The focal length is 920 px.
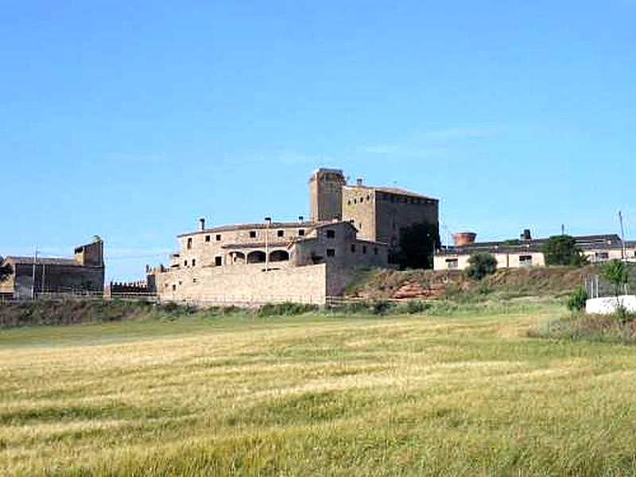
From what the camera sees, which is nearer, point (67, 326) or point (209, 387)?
point (209, 387)

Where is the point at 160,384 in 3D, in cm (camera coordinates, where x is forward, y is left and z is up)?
(1742, 300, -277)

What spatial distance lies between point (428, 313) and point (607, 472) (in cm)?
4905

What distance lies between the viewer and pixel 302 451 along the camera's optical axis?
957 centimetres

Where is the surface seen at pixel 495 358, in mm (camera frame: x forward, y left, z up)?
(22000, -4262, -2870)

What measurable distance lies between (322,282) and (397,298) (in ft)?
26.9

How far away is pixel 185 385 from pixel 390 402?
4.96 meters

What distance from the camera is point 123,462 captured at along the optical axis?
8.92 metres

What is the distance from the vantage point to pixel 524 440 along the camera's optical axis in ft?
33.3

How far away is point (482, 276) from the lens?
3034 inches

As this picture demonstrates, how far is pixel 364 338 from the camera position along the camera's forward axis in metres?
31.7

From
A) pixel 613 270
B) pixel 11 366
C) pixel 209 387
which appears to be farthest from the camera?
pixel 613 270

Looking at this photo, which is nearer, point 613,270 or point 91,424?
point 91,424

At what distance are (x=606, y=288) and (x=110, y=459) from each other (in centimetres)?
4142

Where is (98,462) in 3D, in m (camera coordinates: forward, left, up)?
(8.98, 2.15, -2.19)

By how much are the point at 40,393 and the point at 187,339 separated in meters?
21.3

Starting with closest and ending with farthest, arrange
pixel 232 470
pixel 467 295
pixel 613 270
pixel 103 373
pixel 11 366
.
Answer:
pixel 232 470 < pixel 103 373 < pixel 11 366 < pixel 613 270 < pixel 467 295

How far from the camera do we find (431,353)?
78.7 feet

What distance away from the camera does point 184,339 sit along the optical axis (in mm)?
38125

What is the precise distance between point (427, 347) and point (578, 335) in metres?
5.39

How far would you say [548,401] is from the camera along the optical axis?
13.0m

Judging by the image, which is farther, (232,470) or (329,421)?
(329,421)

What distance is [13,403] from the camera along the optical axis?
1490 centimetres
